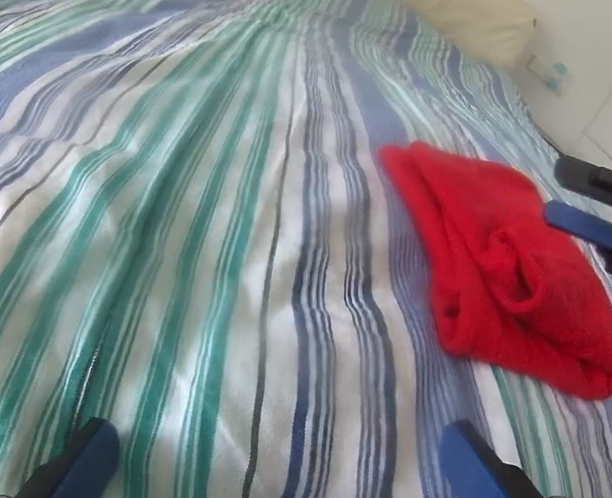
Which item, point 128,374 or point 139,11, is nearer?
point 128,374

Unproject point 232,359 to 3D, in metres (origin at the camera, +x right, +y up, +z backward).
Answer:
(-0.025, -0.038, -0.131)

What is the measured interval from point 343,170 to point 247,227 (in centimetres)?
11.3

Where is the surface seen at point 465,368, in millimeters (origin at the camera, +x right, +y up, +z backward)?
(84, -58, -184)

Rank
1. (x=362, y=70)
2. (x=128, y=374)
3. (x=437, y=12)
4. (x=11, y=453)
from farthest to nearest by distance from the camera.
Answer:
(x=437, y=12)
(x=362, y=70)
(x=128, y=374)
(x=11, y=453)

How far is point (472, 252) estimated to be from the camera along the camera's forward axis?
0.231 m

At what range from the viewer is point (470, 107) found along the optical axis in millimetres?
872

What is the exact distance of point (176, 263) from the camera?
0.150 meters

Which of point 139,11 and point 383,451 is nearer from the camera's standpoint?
point 383,451

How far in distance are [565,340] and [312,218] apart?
186mm

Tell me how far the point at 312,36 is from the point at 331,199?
59.2 cm

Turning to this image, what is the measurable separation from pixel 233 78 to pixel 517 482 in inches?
13.75

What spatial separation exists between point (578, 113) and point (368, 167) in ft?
6.971

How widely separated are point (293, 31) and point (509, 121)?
0.709m

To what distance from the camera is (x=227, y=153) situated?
0.743 feet

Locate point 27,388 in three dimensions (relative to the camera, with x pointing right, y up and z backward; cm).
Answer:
(-8.3, -3.9, -9.0)

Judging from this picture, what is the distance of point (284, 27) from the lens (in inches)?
25.18

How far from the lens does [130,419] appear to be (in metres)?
0.100

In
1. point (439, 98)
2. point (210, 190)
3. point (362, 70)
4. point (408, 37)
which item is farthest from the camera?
point (408, 37)

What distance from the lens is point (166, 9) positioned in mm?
477

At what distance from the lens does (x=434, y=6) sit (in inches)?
51.68

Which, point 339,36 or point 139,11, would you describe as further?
point 339,36

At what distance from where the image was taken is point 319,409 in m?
0.131
